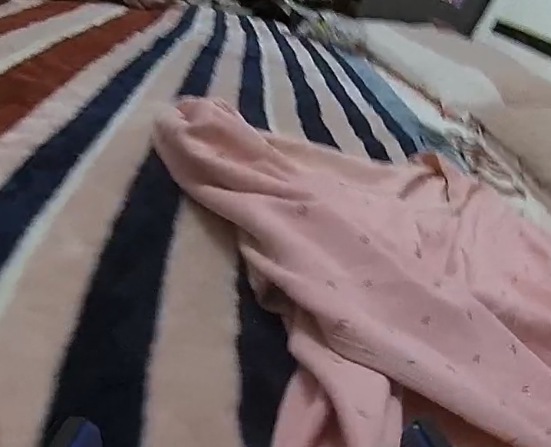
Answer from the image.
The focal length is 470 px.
point 342,19 z distance from camera - 48.6 inches.
point 342,19 / point 44,130 distance - 43.8 inches.
deeper object, point 127,53 vs point 31,352 - Point 127,53.
point 36,139 depth value - 11.6 inches.
camera range to point 521,287 - 12.4 inches.
